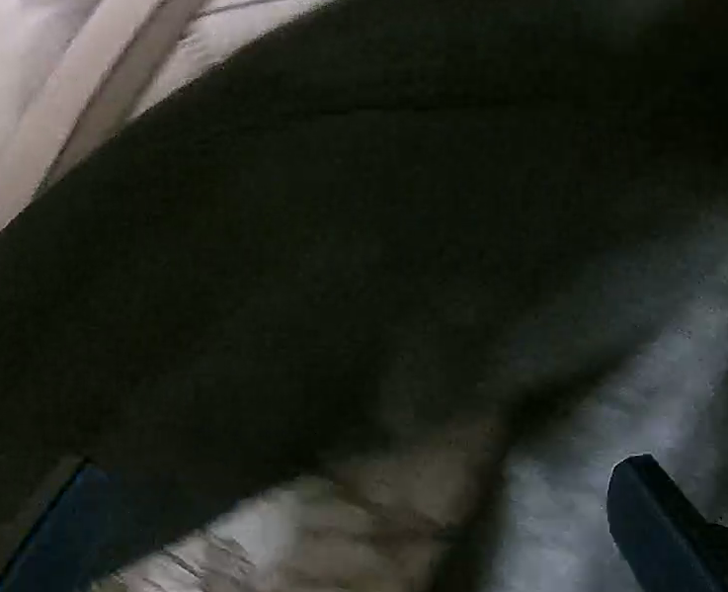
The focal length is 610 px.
- Camera distance of the black leather jacket at (450, 206)?
A: 162 millimeters
B: 98 millimeters
- A
- Point (333, 367) is how far from the camera?
A: 48 millimeters
B: 26 millimeters
C: 163 millimeters
D: 88 millimeters
- C
- Give the depth of point (645, 59) relative to the camera.
A: 291 millimeters
B: 85 millimeters
C: 46 millimeters
D: 158 millimeters
- D
- Point (552, 124) is how far from the camera?
A: 343 millimeters
B: 723 millimeters
C: 163 millimeters
- C
- Find the distance between point (624, 113) and the camera.
A: 159 millimeters
B: 74 millimeters
- A
- How much distance separates the camera from point (522, 307)?
A: 653 millimeters
B: 318 millimeters
C: 155 millimeters
D: 1339 millimeters
- C
- How far does the camera sit from point (514, 36)?
A: 360 millimeters
B: 167 millimeters
- B
